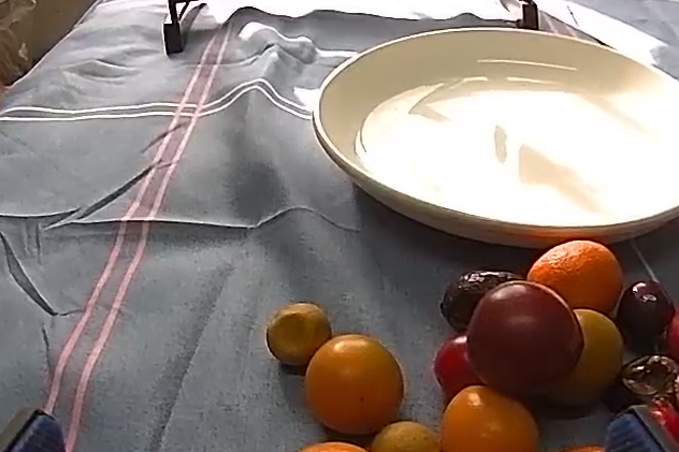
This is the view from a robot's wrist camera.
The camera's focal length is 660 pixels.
Would a ruler show the dark fruit at (522, 333) as wider than 6 centimetres?
[1] Yes
[2] No
-> [2] No
Find the distance between the white plate and the camera.
[1] 42 centimetres
[2] 21 centimetres
-> [1] 42 centimetres
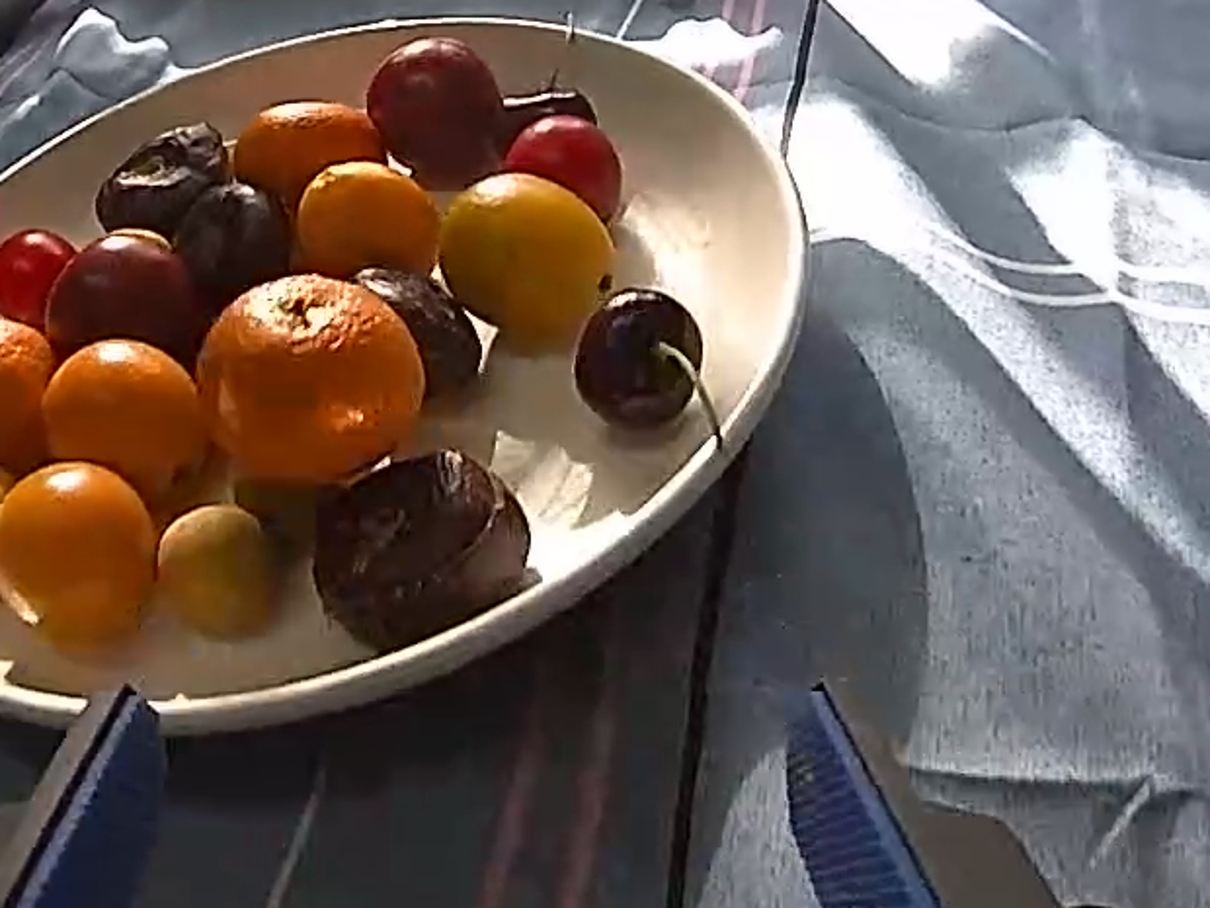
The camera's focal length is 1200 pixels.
Would a ruler show the orange at (315, 375) as wider than 3 centimetres?
[1] Yes
[2] No
-> [1] Yes
Find the distance between the dark fruit at (424, 543) and the camera.
[1] 22 centimetres
[2] 45 centimetres
-> [1] 22 centimetres
